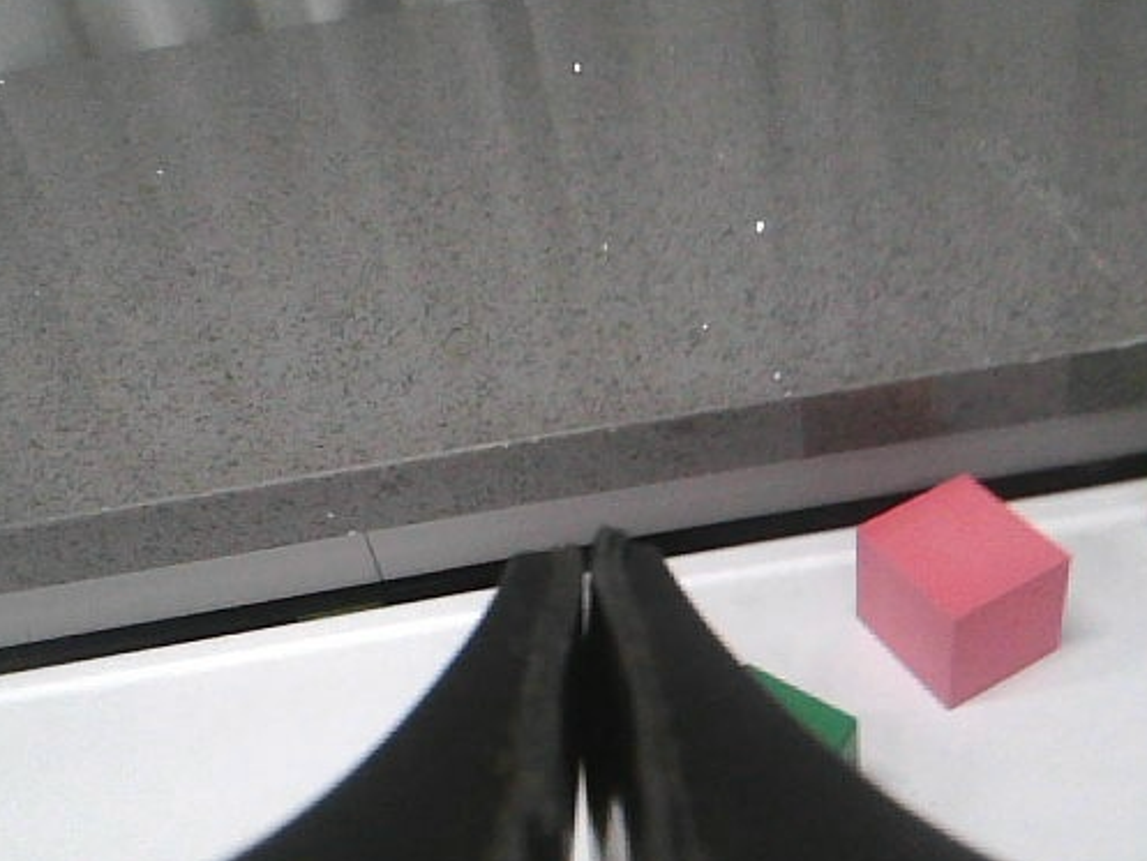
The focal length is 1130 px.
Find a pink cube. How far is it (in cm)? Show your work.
Position in the image: (963, 585)
Opposite edges: (916, 500), (1012, 673)
Size in the image = sqrt((1012 - 916)^2 + (673 - 500)^2) = 198 px
Physical size: about 8.0 cm
Distance = focal length * physical size / size in the image = 1130 * 8.0 / 198 = 45.7 cm
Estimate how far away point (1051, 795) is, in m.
0.442
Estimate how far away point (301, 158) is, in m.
0.771
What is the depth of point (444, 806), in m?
0.068
